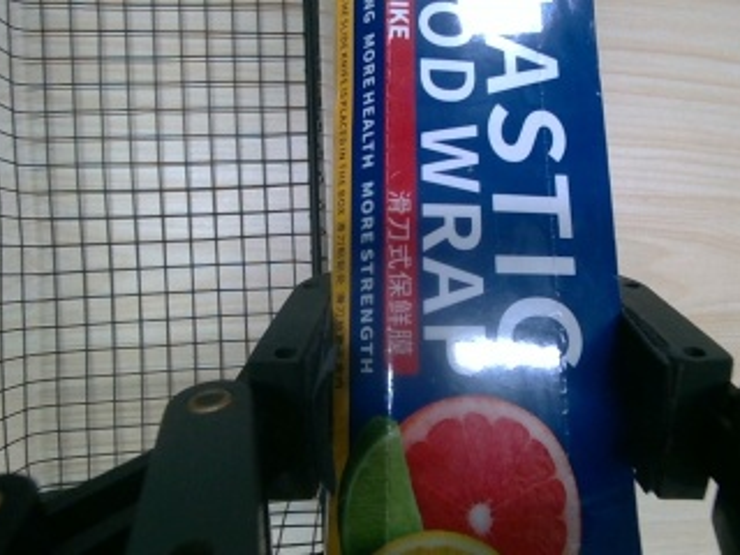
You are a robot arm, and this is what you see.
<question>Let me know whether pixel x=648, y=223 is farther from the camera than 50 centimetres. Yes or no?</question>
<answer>No.</answer>
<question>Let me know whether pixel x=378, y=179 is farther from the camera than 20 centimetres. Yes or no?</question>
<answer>No.</answer>
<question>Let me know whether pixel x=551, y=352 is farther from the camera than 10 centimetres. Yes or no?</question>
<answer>No.</answer>
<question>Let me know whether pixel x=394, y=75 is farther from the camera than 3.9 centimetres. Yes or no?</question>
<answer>Yes.</answer>
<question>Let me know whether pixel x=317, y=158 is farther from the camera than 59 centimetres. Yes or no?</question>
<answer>No.</answer>
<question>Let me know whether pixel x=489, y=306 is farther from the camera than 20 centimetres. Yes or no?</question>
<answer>No.</answer>
